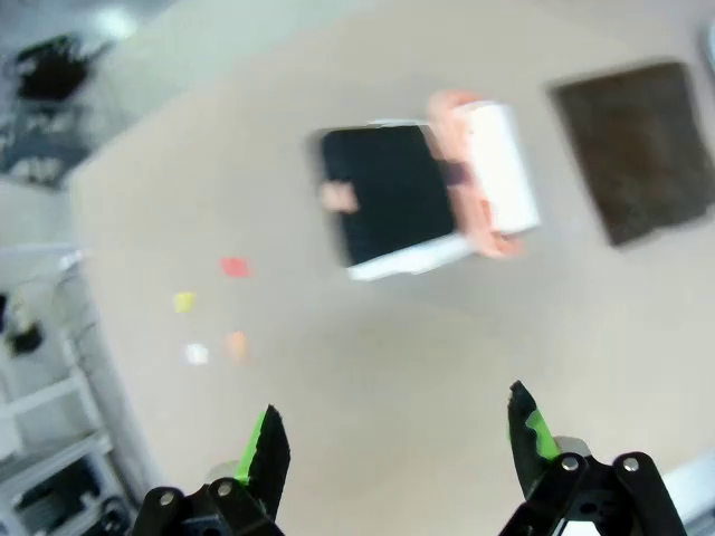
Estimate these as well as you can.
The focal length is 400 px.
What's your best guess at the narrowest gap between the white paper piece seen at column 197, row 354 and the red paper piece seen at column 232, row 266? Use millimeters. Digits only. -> 86
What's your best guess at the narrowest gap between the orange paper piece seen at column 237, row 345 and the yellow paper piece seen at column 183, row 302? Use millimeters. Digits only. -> 53
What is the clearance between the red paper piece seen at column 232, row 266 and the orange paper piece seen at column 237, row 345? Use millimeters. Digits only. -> 58
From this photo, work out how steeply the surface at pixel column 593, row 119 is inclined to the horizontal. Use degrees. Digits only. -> 3
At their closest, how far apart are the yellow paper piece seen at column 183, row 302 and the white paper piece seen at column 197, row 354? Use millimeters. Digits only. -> 36
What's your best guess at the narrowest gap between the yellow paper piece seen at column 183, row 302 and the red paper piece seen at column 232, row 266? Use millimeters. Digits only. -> 47
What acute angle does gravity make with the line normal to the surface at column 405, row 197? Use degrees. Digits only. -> 45
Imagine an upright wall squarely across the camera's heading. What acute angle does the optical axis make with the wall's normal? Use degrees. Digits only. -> 78
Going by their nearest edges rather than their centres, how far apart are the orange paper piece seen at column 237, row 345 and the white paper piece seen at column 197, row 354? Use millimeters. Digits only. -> 28
